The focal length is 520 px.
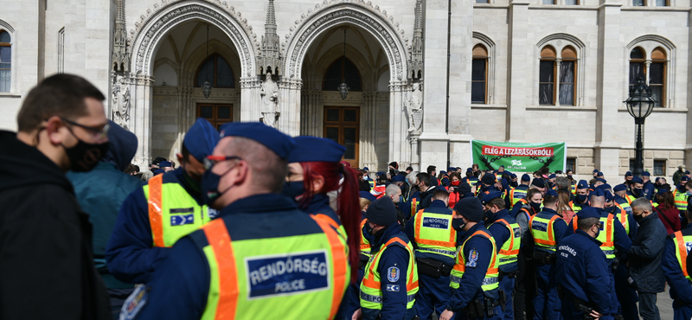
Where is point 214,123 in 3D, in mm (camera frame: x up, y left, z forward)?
(1492, 5355, 20984)

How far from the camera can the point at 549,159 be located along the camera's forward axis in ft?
60.2

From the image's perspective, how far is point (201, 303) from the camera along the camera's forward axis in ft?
5.16

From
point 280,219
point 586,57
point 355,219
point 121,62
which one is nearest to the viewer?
point 280,219

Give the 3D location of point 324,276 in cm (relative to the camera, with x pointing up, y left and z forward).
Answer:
(-42, 8, 184)

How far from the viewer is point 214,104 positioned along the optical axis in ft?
69.8

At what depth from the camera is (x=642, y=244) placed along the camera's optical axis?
21.5 ft

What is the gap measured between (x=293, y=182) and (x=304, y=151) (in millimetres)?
176

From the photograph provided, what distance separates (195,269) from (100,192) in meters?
1.78

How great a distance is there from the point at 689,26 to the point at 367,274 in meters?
22.4

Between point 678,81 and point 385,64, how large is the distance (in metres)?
12.0

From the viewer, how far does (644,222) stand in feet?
21.6

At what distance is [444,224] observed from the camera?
5695mm

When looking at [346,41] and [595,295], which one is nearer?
[595,295]

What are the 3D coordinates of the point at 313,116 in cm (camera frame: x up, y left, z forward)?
(179, 133, 2123)

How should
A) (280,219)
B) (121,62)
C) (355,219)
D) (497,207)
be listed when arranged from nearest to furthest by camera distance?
(280,219)
(355,219)
(497,207)
(121,62)

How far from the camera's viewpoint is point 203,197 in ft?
6.30

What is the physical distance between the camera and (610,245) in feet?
22.2

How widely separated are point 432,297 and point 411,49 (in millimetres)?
13573

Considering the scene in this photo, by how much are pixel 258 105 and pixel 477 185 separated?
351 inches

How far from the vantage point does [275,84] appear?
17719 millimetres

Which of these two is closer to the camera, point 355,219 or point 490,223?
point 355,219

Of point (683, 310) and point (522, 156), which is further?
point (522, 156)
